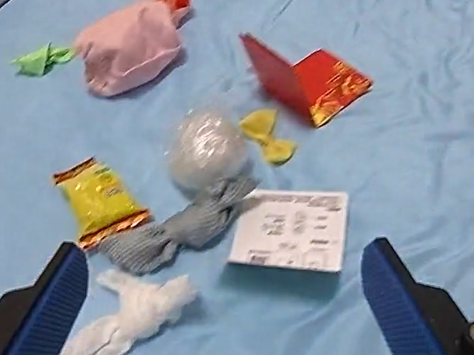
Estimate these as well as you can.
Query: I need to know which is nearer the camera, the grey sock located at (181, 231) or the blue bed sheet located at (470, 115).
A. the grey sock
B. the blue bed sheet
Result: A. the grey sock
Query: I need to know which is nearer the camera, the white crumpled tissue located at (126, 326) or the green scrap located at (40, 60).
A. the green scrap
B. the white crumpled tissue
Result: B. the white crumpled tissue
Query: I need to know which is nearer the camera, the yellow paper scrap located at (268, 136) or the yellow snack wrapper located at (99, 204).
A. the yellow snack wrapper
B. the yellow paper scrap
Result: A. the yellow snack wrapper
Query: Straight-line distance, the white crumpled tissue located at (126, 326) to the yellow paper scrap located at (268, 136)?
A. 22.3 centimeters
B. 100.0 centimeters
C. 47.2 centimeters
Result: A. 22.3 centimeters
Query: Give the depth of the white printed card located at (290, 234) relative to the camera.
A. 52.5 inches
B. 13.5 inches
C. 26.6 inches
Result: B. 13.5 inches
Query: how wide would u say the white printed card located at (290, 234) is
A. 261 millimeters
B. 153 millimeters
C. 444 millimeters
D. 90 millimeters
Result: D. 90 millimeters
